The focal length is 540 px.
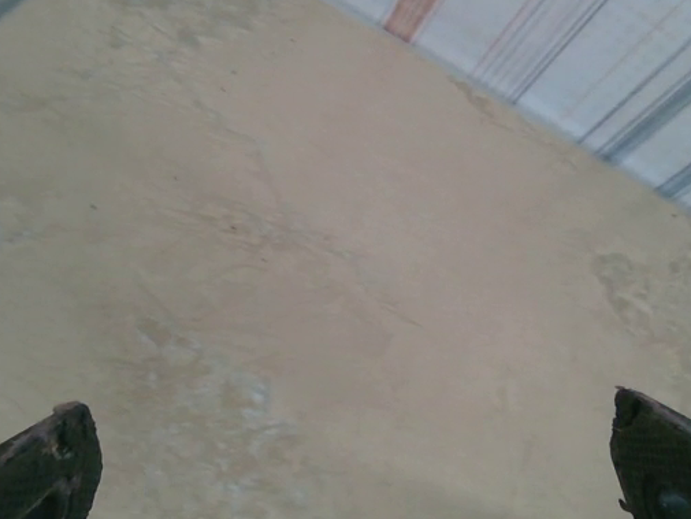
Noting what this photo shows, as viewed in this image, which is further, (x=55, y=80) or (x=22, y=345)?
(x=55, y=80)

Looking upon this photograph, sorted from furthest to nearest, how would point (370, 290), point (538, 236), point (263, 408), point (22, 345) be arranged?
1. point (538, 236)
2. point (370, 290)
3. point (263, 408)
4. point (22, 345)

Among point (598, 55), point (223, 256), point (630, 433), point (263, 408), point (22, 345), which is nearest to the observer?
point (630, 433)

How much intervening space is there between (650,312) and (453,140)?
216mm

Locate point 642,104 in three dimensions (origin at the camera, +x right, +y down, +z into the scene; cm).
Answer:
(29.3, -15.3, 51.7)

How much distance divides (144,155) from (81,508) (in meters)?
0.248

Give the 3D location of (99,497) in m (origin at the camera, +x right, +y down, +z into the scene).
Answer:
(-0.099, 0.096, 0.217)

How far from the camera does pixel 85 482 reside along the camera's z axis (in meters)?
0.093

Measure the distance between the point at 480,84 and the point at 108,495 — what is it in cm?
47.7

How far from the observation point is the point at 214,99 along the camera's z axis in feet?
1.150

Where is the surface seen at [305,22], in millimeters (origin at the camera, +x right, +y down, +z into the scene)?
(-33, -197, 437)

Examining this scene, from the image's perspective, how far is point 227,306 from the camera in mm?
282

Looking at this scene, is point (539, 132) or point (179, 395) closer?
point (179, 395)

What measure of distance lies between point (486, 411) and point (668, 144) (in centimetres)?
39.7

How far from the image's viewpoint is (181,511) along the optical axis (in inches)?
8.94

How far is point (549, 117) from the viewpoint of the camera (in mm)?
549

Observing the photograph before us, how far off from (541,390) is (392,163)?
0.613 feet

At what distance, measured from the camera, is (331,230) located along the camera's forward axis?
337 millimetres

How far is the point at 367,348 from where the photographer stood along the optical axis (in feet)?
1.003

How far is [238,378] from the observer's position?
26.5 cm

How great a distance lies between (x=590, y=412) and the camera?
13.94 inches

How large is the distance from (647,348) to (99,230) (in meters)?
0.397
